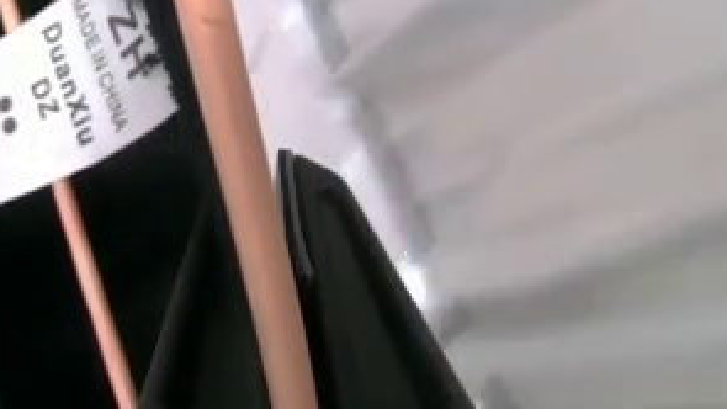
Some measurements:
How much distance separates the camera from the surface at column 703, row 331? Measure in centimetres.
roughly 110.5 cm
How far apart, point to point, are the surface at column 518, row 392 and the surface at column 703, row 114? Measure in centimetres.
roughly 52.4 cm
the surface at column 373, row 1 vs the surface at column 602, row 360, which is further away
the surface at column 373, row 1
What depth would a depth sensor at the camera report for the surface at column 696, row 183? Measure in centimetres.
roughly 115.6 cm
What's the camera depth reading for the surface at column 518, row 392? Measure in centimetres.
roughly 137.4 cm
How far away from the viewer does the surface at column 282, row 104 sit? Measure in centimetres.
roughly 145.0 cm
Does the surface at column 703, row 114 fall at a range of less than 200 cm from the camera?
yes
